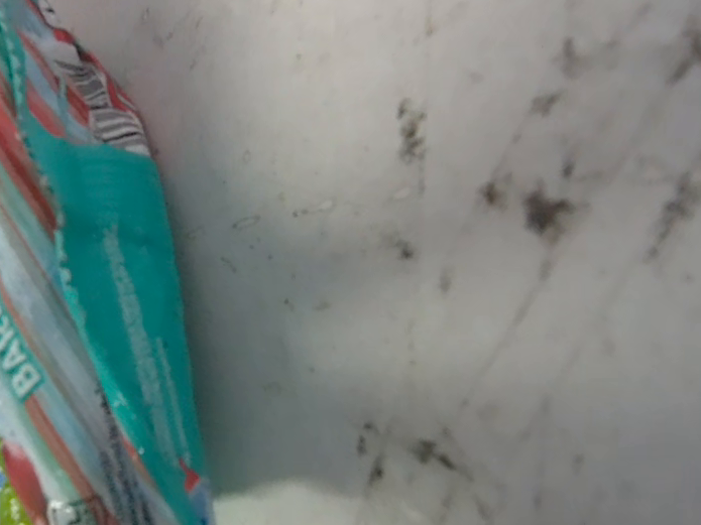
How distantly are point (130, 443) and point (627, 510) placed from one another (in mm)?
63

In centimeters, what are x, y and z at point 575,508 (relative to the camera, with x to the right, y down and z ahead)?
(2.6, 2.7, 8.9)

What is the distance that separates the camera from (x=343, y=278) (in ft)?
0.357

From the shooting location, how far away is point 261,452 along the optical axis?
0.123m

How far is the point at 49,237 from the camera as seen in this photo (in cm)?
9.9

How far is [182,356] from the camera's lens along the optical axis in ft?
0.366

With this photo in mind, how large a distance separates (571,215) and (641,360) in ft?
0.056

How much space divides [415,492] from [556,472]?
0.071 feet

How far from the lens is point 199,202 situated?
130 millimetres

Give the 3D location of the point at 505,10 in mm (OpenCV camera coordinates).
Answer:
(18, -30, 90)

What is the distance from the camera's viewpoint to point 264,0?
0.115m

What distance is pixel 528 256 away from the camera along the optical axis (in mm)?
91

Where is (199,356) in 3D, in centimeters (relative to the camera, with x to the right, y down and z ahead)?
(-3.1, 1.7, 13.3)

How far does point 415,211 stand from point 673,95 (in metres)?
0.034

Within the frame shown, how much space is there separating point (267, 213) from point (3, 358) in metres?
0.049

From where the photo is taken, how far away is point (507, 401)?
9.4 centimetres

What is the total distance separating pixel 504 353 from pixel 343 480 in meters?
0.035

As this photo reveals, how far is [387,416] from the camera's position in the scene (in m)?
0.105
